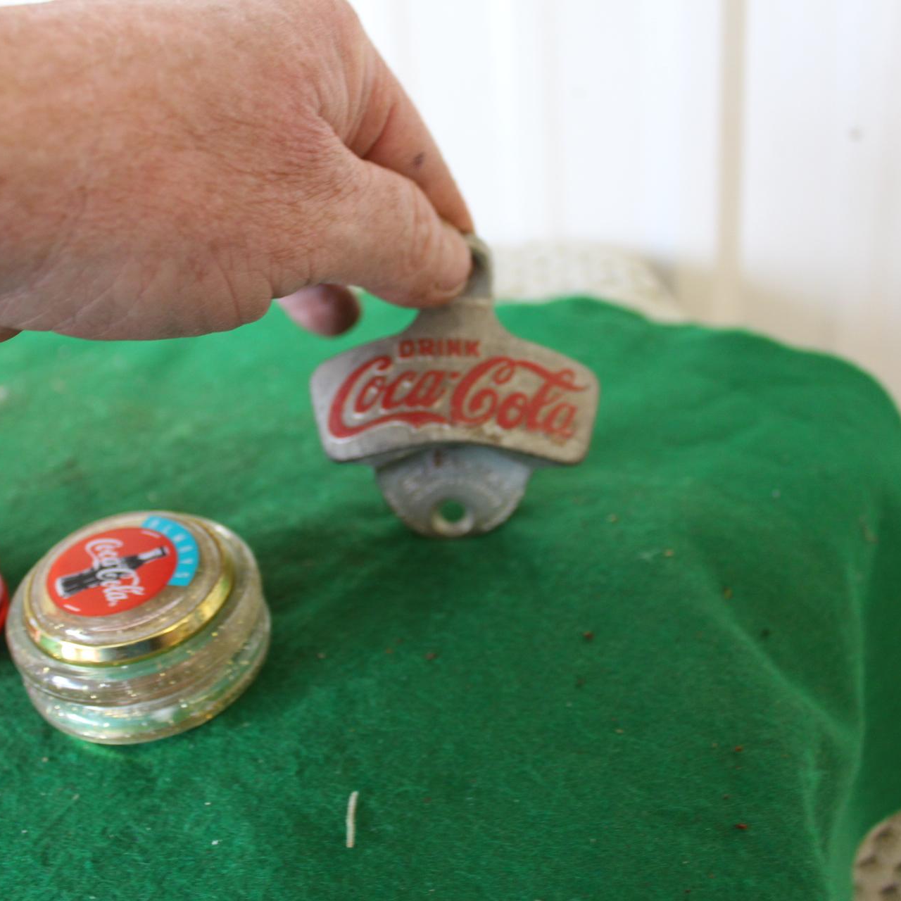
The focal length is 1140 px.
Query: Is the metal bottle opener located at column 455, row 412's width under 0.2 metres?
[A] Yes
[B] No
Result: [A] Yes
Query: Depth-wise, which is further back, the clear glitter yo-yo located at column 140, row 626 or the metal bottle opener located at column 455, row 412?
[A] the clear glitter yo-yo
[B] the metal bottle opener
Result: [B] the metal bottle opener
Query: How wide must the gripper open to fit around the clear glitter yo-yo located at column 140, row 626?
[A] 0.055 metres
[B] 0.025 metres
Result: [A] 0.055 metres
